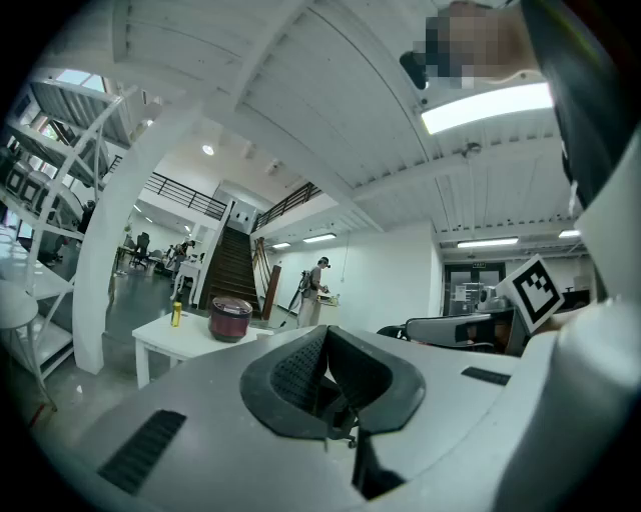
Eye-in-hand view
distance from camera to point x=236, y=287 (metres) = 3.44
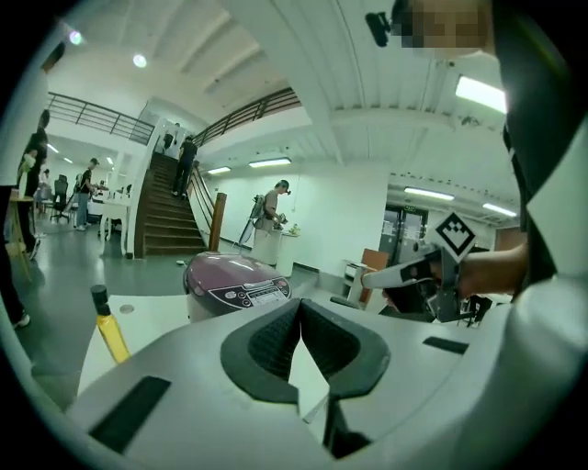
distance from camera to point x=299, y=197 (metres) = 3.14
